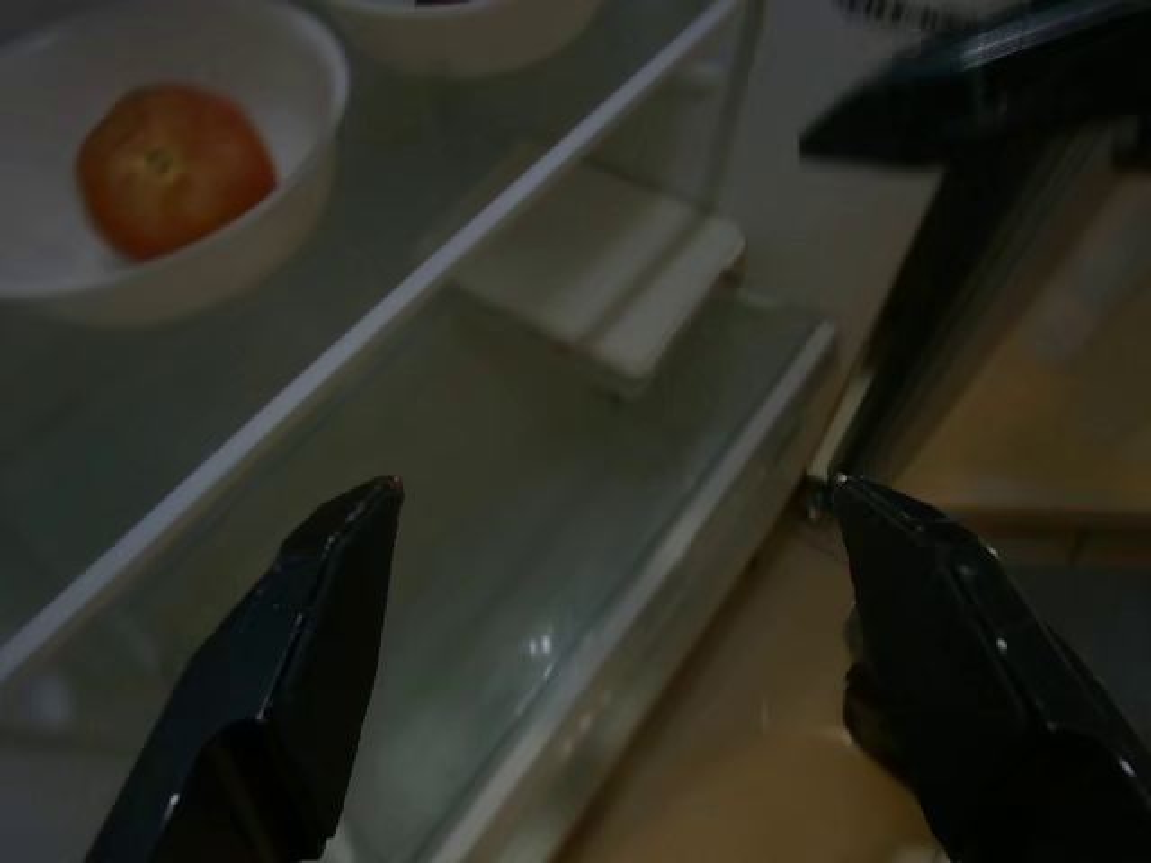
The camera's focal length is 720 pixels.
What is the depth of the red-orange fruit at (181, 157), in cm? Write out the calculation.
Actual size ≈ 6.0 cm
Edges: (84, 206), (250, 123)
Apparent size = √((250 - 84)² + (206 - 123)²) = 186 px
Distance = focal length · actual size / apparent size = 720 · 6.0 / 186 = 23.2 cm
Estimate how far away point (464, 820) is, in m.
0.352
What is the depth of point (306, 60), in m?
0.263
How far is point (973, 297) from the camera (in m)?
0.428
